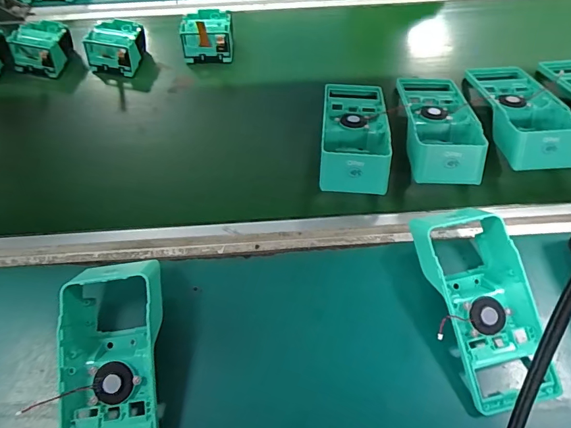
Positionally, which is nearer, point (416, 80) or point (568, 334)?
point (568, 334)

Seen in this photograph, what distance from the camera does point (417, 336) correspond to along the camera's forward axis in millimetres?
389

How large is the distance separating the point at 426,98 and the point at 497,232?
21.9 cm

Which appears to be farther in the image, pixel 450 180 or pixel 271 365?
pixel 450 180

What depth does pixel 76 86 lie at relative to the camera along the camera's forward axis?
0.613m

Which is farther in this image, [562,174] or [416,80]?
[416,80]

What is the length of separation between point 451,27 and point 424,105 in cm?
120.5

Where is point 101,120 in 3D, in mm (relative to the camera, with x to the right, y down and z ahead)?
(-312, -159, 667)

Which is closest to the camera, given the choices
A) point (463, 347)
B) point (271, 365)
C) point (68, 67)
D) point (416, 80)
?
point (463, 347)

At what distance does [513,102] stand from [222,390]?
1.651 feet

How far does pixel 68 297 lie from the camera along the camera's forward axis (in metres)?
0.375

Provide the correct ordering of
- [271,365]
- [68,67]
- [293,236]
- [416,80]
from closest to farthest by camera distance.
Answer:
[271,365]
[293,236]
[416,80]
[68,67]

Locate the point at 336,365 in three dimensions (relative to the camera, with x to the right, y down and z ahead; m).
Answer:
(0.052, 0.151, 0.394)

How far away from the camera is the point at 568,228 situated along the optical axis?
1.396 feet

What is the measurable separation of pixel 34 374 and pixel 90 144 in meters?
0.449

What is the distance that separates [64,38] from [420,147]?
1.832ft

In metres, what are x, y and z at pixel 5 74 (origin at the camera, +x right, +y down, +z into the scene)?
(-0.448, -0.224, 0.630)

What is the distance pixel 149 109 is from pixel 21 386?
0.365m

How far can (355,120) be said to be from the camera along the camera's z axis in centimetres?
50.5

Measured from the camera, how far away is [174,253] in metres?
0.445

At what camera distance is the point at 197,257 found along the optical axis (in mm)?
440

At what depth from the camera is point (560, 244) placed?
0.423 metres

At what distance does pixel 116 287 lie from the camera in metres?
0.420
